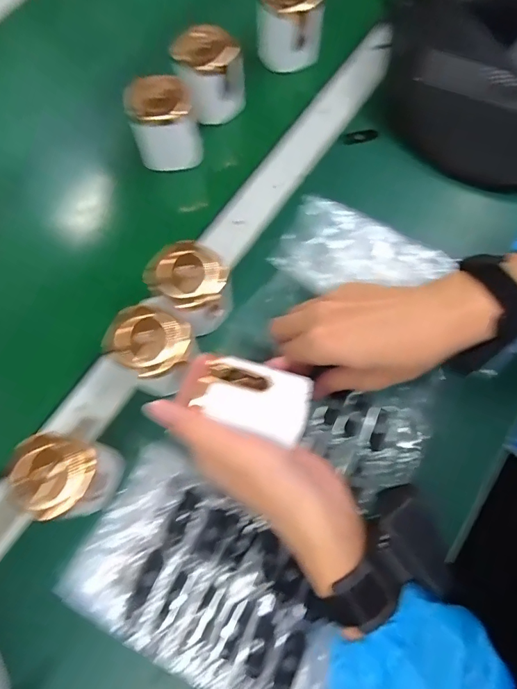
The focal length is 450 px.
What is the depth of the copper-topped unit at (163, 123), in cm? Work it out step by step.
Opposite edges: (148, 75), (176, 171)
True size ≈ 10.2 cm
Apparent size = √((176 − 148)² + (171 − 75)²) = 100 px
Distance from the camera = focal length × true size / apparent size = 450 × 10.2 / 100 = 45.9 cm
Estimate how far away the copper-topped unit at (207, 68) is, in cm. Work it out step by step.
Opposite edges: (207, 24), (207, 125)
True size ≈ 10.9 cm
Apparent size = 125 − 24 = 101 px
Distance from the camera = focal length × true size / apparent size = 450 × 10.9 / 101 = 48.6 cm
